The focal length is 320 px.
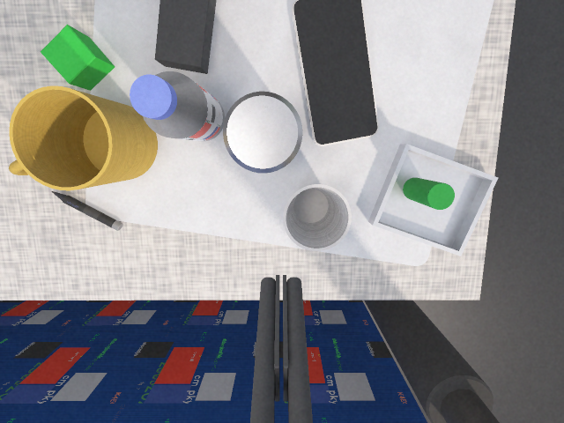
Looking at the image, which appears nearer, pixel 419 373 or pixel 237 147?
pixel 237 147

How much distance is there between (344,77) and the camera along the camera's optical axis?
362 mm

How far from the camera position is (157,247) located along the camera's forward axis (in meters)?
0.408

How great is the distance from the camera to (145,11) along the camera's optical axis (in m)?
0.357

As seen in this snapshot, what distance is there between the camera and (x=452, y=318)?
1.126m

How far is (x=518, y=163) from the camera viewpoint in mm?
1026

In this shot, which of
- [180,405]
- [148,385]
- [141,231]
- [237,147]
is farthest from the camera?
[148,385]

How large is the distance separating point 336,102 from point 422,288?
0.259 meters

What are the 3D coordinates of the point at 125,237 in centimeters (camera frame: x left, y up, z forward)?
(19.7, -3.3, 40.5)

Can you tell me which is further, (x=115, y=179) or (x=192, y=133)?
(x=115, y=179)

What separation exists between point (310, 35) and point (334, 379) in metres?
0.672

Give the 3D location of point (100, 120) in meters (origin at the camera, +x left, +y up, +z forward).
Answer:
(0.211, 0.106, 0.375)

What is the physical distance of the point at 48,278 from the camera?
16.35 inches

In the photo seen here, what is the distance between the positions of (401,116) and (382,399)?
567 millimetres

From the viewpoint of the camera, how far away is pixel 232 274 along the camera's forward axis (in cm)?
41.4

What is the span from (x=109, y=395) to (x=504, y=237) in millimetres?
1205

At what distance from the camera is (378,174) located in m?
0.390
